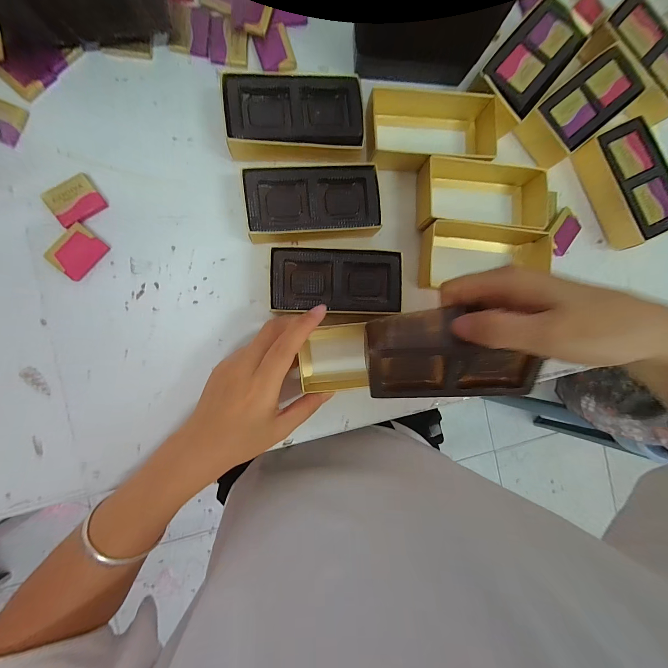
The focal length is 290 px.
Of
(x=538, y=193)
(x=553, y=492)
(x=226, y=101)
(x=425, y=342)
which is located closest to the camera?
(x=425, y=342)

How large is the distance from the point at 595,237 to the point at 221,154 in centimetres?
39.1

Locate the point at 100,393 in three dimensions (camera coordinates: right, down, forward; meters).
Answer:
(-0.203, 0.052, 0.255)

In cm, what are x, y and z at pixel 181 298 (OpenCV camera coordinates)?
(-13.7, -3.2, 26.2)

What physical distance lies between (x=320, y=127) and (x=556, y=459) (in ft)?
4.452

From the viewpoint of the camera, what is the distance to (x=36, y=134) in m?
0.246

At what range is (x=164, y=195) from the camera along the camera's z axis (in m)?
0.260

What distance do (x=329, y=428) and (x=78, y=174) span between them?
0.310 metres

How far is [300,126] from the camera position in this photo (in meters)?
0.250

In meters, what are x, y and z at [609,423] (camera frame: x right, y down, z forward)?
(0.619, 0.201, 0.657)

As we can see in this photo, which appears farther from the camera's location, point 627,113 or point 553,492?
point 553,492

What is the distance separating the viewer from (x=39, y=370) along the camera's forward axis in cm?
24.7

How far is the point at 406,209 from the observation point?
29.3cm

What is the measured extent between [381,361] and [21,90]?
1.196ft

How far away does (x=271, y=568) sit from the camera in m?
0.199

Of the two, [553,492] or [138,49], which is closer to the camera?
[138,49]

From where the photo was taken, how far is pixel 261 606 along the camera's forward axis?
17.8 cm

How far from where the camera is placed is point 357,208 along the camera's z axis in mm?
257

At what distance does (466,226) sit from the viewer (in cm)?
29.7

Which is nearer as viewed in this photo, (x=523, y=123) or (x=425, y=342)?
(x=425, y=342)

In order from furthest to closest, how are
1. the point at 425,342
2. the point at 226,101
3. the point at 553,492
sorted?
the point at 553,492 > the point at 226,101 > the point at 425,342

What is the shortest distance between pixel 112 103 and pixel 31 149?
7.7 cm

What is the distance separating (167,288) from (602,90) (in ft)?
1.491
